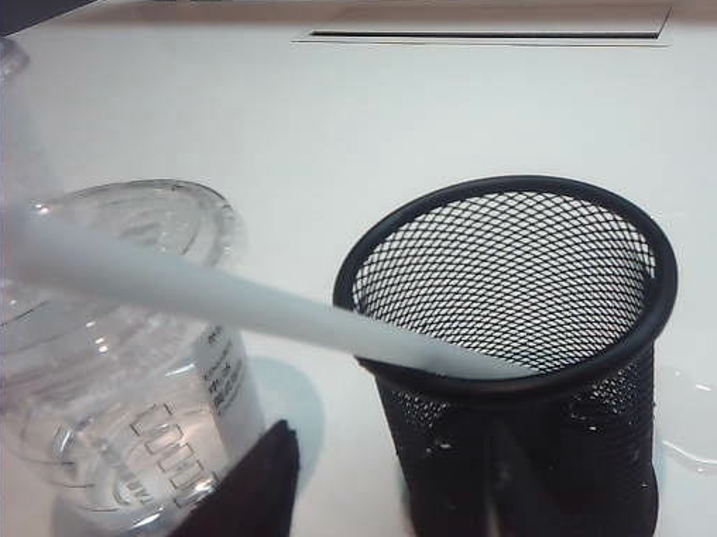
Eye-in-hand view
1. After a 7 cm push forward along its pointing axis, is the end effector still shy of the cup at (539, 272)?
yes
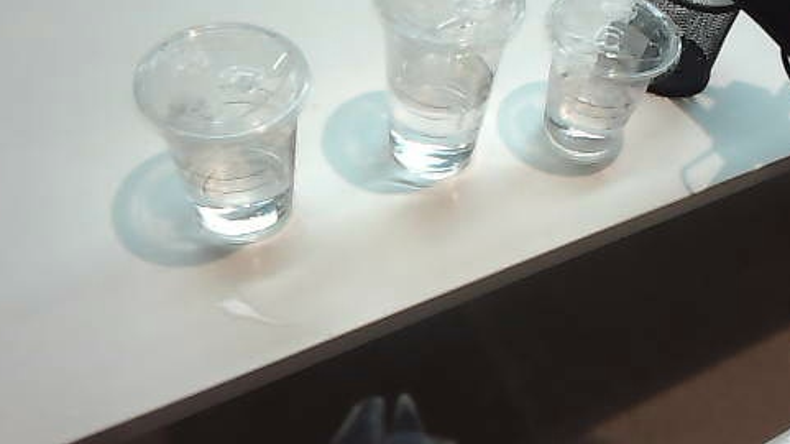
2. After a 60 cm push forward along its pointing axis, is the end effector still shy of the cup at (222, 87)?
no
